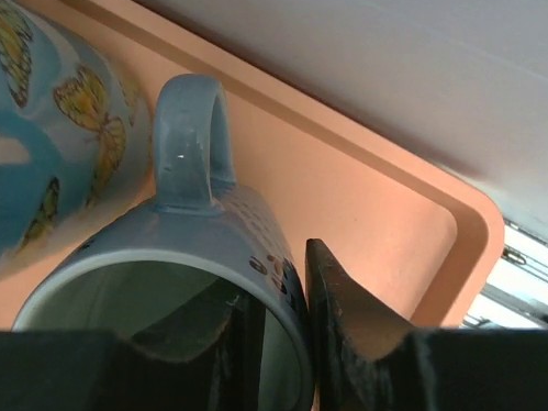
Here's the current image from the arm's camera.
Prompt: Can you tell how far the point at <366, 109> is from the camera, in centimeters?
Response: About 19.0 centimeters.

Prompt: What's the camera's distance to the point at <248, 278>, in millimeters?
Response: About 99 millimeters.

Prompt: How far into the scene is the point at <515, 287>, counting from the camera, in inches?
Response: About 10.5 inches.

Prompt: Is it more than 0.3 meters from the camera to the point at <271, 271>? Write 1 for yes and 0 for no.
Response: 0

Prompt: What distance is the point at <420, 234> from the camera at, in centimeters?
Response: About 20.1 centimeters.

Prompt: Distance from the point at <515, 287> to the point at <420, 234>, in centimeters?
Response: About 10.5 centimeters.

